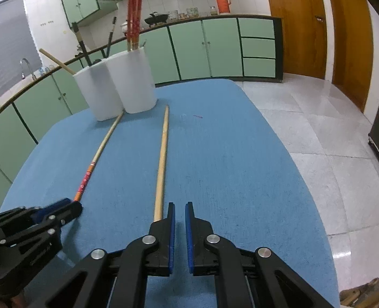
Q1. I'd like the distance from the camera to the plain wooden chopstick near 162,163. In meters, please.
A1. 0.185 m.

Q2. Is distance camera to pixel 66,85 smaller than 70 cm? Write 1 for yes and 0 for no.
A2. 0

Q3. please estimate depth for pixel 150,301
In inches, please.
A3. 3.3 in.

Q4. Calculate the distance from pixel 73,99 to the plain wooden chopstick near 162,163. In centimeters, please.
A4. 174.3 cm.

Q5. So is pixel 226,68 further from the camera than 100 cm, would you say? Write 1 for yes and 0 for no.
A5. 1

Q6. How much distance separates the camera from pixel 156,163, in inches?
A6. 7.6 in.

